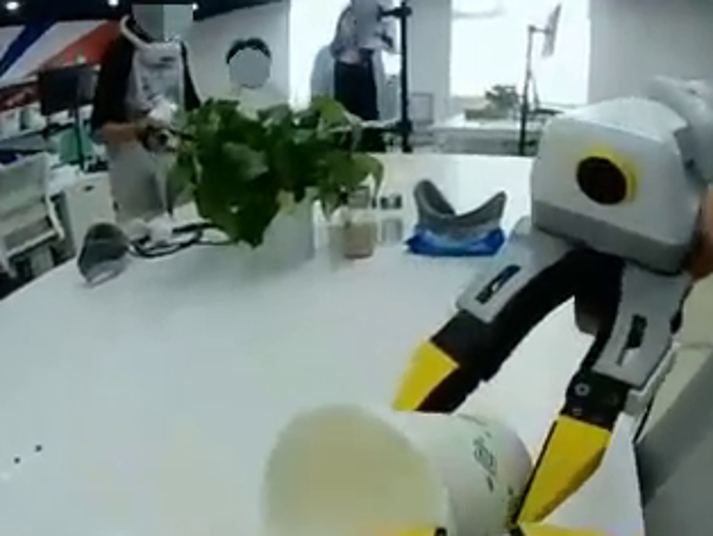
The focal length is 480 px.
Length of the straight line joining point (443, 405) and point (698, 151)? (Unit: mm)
151
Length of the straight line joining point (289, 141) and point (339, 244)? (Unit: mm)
222
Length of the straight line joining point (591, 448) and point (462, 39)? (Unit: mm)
5825
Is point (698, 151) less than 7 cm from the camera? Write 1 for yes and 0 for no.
0
